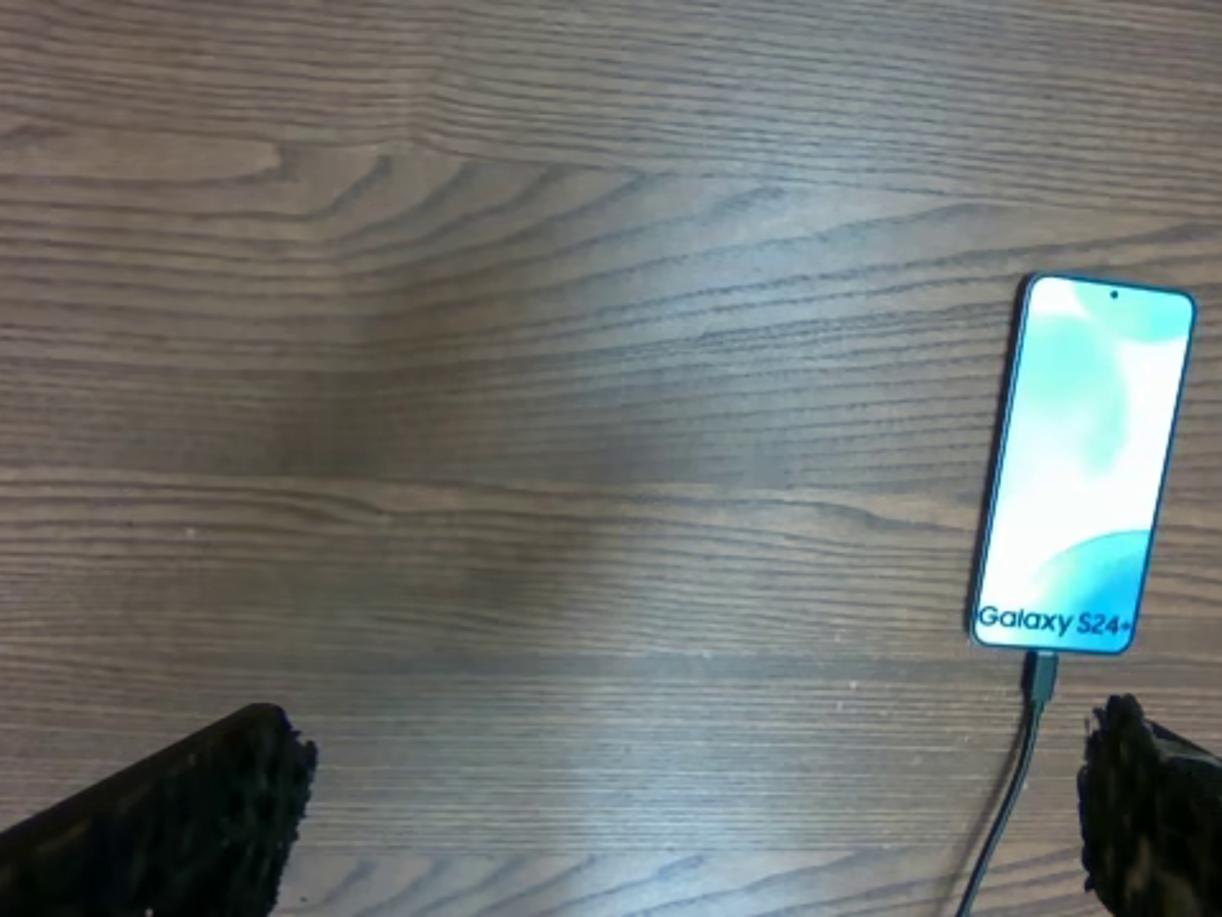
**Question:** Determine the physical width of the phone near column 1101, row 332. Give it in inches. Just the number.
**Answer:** 2.9

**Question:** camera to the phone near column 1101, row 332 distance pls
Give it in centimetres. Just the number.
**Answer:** 33.6

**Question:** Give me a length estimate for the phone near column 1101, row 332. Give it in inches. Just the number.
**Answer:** 6.1

